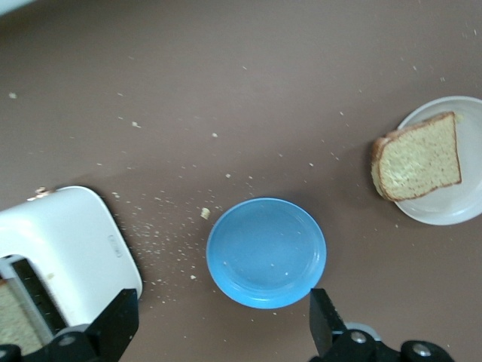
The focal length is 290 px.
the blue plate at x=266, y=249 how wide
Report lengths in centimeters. Roughly 19.7cm
